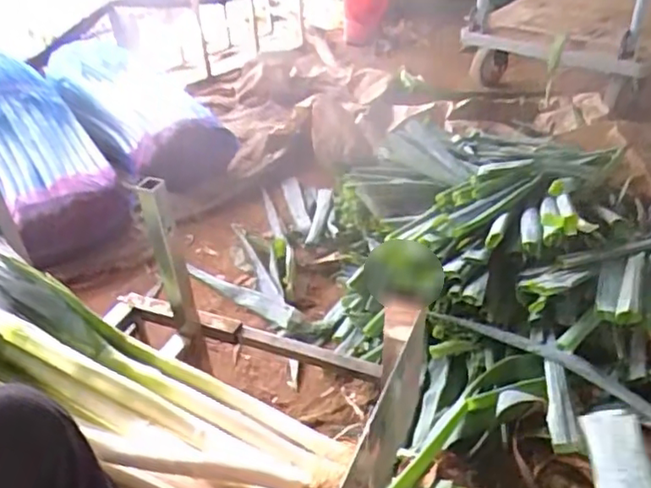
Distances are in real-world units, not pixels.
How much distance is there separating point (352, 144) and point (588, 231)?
0.559 metres

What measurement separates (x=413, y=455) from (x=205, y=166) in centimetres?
95.4

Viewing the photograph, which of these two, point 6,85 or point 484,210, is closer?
point 484,210

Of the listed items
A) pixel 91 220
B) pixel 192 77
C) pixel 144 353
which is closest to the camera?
pixel 144 353

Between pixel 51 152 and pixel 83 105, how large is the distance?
0.251 m

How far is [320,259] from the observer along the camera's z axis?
123.8 cm

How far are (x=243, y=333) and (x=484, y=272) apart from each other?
38.1 centimetres

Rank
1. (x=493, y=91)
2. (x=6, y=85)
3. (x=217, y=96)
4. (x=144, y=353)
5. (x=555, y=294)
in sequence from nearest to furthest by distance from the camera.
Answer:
(x=144, y=353), (x=555, y=294), (x=6, y=85), (x=493, y=91), (x=217, y=96)

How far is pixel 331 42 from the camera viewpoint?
2.453 meters

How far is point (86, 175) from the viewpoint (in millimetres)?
1363

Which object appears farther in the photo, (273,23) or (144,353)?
(273,23)

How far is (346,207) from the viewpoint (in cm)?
128.0

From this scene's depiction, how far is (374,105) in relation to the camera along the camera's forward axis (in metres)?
1.802

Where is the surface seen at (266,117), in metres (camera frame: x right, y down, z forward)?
(-0.164, -0.354, 1.730)

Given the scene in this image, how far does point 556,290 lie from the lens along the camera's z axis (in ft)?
3.021

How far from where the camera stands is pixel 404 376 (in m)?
0.763

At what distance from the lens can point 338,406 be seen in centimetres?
96.5

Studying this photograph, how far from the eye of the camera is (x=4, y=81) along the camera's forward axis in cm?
156.8

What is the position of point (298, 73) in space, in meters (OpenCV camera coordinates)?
(-0.095, -0.614, 2.217)

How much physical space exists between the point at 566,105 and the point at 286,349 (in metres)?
1.125

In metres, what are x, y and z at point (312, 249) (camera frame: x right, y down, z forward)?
(-0.027, 0.012, 1.296)

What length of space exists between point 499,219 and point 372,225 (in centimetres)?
27.4

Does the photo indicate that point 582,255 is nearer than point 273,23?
Yes
